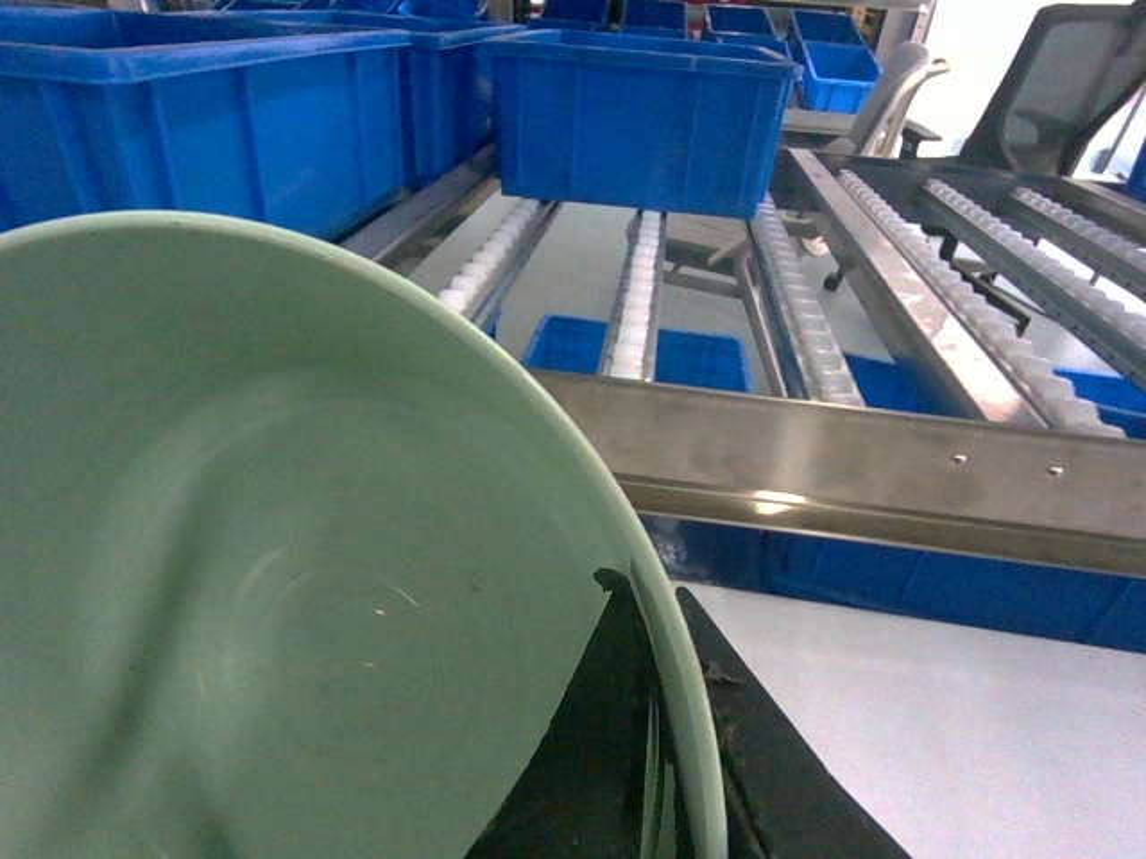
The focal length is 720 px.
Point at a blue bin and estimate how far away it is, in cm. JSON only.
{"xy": [579, 147], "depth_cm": 86.6}
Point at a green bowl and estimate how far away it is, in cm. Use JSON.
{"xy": [308, 532], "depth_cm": 11.4}
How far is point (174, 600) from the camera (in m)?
0.115
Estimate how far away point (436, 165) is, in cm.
85.2
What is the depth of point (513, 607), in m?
0.106
